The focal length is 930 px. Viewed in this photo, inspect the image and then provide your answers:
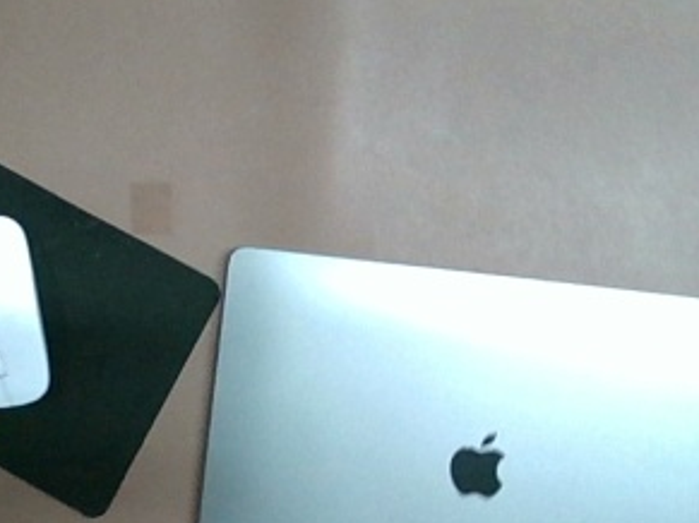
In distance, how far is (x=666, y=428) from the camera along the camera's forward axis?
1.751 ft

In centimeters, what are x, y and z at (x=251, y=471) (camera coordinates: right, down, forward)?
(-5.7, 12.1, 52.8)

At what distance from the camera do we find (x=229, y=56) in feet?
1.74

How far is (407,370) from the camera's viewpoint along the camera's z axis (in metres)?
0.53

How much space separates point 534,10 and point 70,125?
0.864 ft

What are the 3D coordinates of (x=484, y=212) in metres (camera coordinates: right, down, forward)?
(0.072, -0.026, 0.536)

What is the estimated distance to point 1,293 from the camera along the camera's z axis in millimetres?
509

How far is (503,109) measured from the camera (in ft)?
1.76

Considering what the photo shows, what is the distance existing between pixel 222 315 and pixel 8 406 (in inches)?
5.55

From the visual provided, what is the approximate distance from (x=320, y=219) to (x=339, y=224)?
0.036 ft

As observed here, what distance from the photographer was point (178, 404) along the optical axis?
1.749 ft

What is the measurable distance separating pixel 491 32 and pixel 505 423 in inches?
8.44

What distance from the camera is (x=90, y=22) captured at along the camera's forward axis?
1.735 feet

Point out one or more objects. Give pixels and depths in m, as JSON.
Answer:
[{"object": "laptop", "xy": [491, 464], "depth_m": 0.531}]

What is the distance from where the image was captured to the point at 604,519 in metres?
0.53
